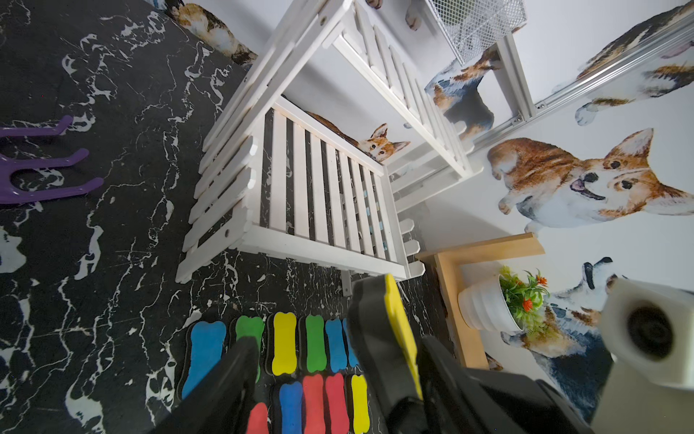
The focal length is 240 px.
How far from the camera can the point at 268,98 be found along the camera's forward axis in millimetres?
228

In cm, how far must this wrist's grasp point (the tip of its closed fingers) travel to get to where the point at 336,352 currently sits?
33.1

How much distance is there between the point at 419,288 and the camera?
695 mm

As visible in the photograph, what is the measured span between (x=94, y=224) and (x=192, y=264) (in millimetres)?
104

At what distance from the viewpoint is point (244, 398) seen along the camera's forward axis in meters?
0.078

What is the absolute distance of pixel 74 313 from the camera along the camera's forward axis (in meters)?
0.219

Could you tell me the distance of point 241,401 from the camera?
0.250ft

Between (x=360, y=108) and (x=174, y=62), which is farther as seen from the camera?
(x=360, y=108)

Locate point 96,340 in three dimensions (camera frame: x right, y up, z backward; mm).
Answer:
(-223, -111, -222)

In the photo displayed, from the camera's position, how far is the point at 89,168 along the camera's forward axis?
265mm

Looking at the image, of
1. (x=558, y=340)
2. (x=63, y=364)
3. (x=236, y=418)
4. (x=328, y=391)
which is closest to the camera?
(x=236, y=418)

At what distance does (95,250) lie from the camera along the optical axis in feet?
0.801

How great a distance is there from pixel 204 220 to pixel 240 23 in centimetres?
40.1

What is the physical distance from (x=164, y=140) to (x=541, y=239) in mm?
890

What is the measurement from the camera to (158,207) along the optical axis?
29.9 centimetres

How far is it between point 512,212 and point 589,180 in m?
0.184

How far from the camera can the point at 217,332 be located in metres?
0.276

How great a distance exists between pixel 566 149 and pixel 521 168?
11.2cm

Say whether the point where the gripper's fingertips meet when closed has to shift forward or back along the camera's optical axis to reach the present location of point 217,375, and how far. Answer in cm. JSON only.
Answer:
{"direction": "back", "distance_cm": 2.3}

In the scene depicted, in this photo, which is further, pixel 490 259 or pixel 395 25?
pixel 490 259

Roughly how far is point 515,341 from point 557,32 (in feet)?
2.360

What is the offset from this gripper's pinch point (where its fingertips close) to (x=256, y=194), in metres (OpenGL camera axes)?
(-0.078, 0.065, -0.132)

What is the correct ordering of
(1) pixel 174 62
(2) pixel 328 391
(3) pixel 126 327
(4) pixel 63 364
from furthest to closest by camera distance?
1. (1) pixel 174 62
2. (2) pixel 328 391
3. (3) pixel 126 327
4. (4) pixel 63 364

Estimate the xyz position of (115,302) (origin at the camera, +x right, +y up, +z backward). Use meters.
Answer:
(-0.222, -0.084, -0.240)

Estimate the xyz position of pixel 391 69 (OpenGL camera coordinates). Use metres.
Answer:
(0.052, 0.132, -0.241)

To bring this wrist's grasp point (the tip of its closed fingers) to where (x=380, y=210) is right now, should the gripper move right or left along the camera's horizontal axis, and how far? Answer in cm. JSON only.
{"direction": "right", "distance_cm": 7.2}
